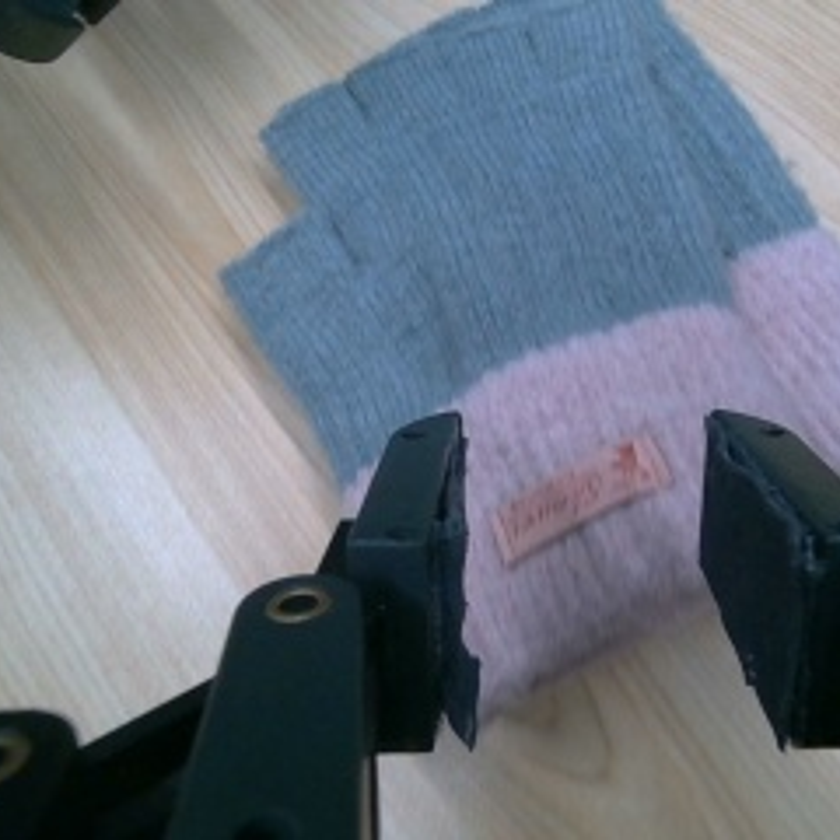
**What is the true length of the small salmon label at (621, 474), not its size in pixels in m? Roughly is fine.**
0.03 m

